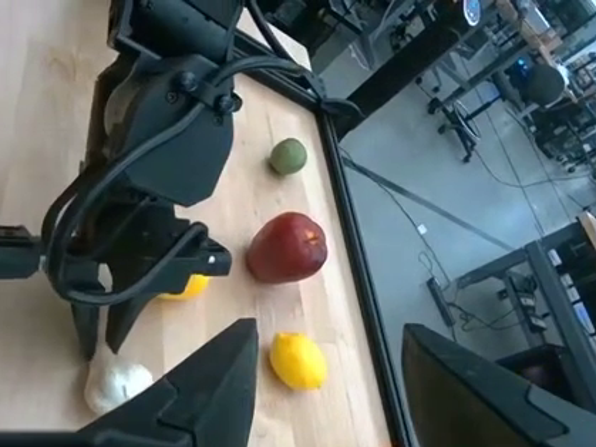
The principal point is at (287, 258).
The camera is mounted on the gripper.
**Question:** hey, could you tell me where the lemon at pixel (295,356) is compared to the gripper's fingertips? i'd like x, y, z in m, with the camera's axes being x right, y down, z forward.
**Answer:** (-0.005, 0.080, 0.355)

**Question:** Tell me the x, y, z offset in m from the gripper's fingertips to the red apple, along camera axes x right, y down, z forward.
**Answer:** (-0.011, -0.026, 0.375)

